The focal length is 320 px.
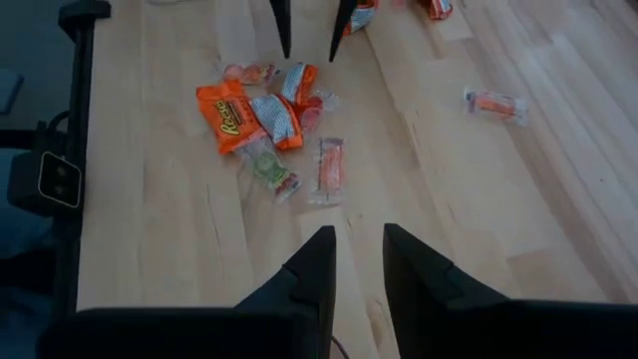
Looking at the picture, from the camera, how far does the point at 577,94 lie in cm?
37.9

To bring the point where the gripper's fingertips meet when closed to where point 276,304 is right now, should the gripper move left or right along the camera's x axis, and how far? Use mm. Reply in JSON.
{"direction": "left", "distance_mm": 19}

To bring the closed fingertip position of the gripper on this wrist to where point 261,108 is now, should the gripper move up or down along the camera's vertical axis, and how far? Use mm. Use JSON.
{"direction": "up", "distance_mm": 95}

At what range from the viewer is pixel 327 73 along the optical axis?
1.260 ft

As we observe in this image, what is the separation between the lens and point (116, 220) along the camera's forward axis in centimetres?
30.7

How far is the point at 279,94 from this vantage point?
1.147 ft

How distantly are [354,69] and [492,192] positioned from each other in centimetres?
20.7

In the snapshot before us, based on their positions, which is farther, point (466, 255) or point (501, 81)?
point (501, 81)

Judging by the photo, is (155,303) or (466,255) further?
(466,255)

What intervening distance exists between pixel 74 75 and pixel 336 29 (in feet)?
1.01

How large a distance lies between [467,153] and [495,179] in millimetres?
40

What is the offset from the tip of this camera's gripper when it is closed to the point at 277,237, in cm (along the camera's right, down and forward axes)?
(-5.1, 3.5, 19.4)

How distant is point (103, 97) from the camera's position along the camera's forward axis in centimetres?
36.4

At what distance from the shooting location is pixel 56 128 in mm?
323

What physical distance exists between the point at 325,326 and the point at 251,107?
1.004 ft

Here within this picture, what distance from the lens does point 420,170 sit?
335 millimetres

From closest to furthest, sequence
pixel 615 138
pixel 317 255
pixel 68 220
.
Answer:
pixel 317 255
pixel 68 220
pixel 615 138

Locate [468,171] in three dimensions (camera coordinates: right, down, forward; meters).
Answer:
(0.153, -0.010, 0.336)

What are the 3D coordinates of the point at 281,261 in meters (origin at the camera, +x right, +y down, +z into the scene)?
(-0.036, 0.073, 0.295)

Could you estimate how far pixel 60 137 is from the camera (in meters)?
0.32

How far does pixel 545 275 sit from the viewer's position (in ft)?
0.96

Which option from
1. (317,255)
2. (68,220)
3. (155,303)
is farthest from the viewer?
(68,220)

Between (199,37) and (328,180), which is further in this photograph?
(199,37)

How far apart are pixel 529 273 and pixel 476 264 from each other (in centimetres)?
4.9

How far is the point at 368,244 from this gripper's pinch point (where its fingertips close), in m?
0.20

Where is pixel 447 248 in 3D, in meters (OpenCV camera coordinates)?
(0.118, 0.064, 0.302)

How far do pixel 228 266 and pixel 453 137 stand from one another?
10.45 inches
